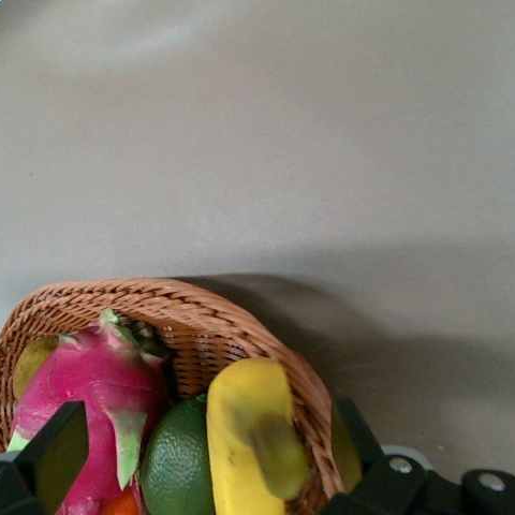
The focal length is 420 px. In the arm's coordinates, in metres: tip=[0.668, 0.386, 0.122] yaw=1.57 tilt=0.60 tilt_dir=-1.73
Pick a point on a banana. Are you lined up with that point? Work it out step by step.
Banana: pixel (250, 440)
Going straight down, the gripper lands at: (224, 403)
Error right in the picture ≈ 0.023 m
Error up in the picture ≈ -0.004 m
Picture right, in the arm's axes = (cos(yaw), sin(yaw)) = (cos(1.57), sin(1.57)) = (0.001, 1.000)
Picture up, in the arm's axes = (-sin(yaw), cos(yaw)) = (-1.000, 0.001)
Move = error right * picture right + error up * picture up = 0.023 * (0.001, 1.000) + (-0.004) * (-1.000, 0.001) = (0.004, 0.023) m
New position = tip + move = (0.668, 0.386) + (0.004, 0.023) = (0.672, 0.409) m
Length of the move = sqrt(0.004^2 + 0.023^2) = 0.023 m
Lined up (within 0.02 m)? 0.023 >= 0.02, so no
